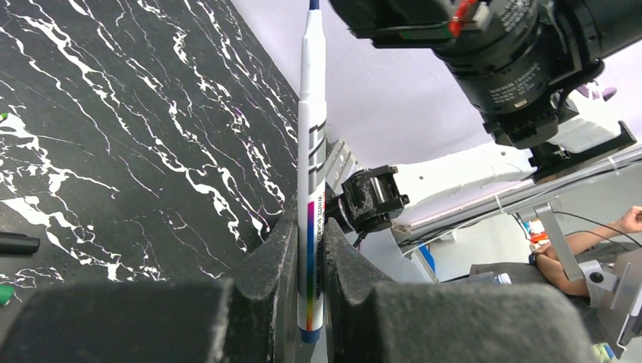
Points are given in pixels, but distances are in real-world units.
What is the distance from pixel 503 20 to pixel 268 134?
408 mm

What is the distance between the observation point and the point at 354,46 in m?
0.655

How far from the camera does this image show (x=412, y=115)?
698 mm

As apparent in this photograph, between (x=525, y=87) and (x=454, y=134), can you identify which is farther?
(x=454, y=134)

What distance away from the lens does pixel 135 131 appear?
0.337 m

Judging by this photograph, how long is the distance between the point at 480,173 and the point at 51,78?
19.75 inches

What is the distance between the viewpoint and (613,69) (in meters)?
0.562

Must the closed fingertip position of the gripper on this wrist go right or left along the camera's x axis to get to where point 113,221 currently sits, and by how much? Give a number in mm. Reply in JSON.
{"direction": "left", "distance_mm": 173}

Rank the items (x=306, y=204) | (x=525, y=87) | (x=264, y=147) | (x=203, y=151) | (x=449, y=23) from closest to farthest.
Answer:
(x=306, y=204), (x=449, y=23), (x=525, y=87), (x=203, y=151), (x=264, y=147)

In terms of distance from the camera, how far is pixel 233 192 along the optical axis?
1.372 feet

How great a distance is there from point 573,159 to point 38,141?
581 mm

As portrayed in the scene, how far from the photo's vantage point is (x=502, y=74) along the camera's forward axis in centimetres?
20.0

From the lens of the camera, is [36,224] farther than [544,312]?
Yes

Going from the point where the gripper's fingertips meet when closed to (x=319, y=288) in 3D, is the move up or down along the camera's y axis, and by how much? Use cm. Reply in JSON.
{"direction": "down", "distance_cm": 2.1}

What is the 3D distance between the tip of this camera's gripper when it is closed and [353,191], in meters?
0.323

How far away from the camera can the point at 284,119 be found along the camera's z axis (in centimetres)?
60.4

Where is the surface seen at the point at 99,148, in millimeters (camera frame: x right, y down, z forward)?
(-198, -33, 298)

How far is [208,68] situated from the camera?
48.3 centimetres

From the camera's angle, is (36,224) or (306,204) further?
(36,224)

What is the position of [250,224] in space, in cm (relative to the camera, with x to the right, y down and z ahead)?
(-8.2, 5.1, 41.7)

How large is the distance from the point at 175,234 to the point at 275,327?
30.2cm

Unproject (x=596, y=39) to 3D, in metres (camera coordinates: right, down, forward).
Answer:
(0.161, -0.083, 0.185)

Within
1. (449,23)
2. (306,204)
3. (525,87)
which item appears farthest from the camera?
(525,87)

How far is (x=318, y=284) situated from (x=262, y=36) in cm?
67.1

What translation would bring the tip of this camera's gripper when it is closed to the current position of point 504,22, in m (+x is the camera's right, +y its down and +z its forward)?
(0.102, -0.104, 0.021)

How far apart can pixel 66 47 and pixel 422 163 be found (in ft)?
1.421

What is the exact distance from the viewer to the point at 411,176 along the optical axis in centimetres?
45.9
